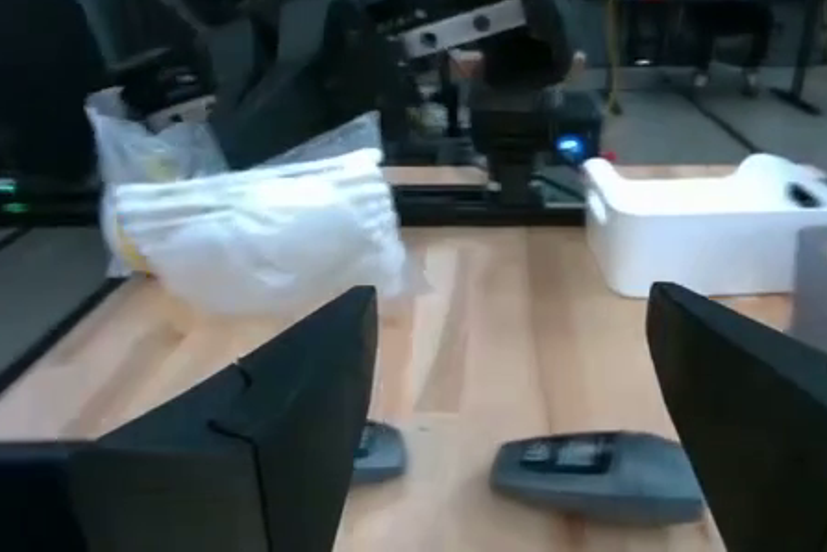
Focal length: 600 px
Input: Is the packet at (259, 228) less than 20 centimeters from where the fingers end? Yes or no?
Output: Yes
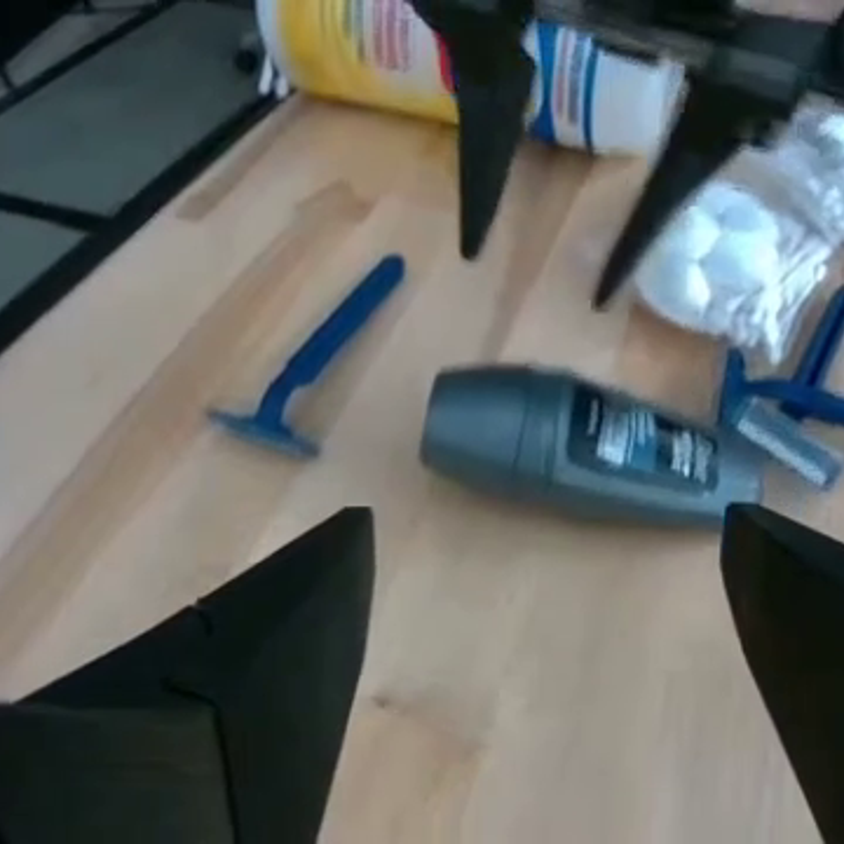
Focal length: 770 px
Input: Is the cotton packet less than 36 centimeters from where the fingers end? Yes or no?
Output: Yes
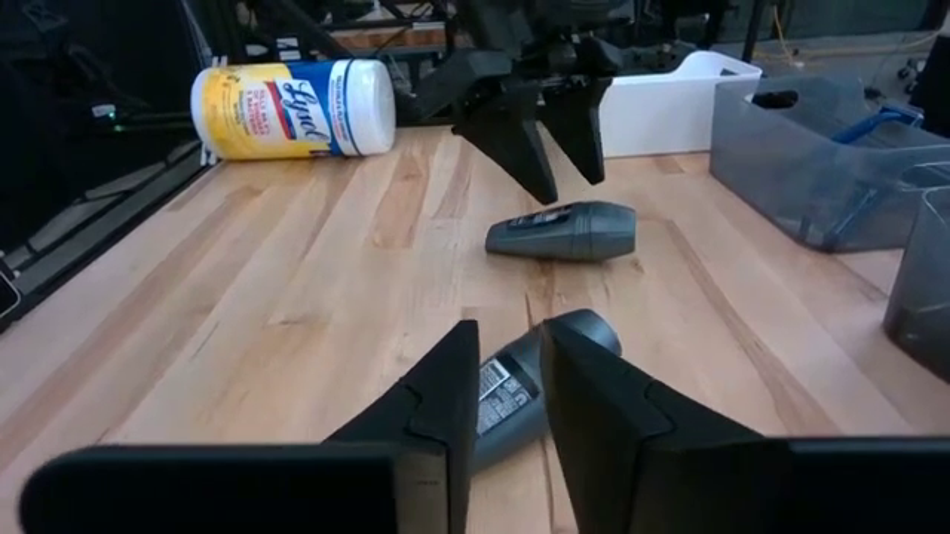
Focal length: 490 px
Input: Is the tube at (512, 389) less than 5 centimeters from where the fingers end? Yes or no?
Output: No
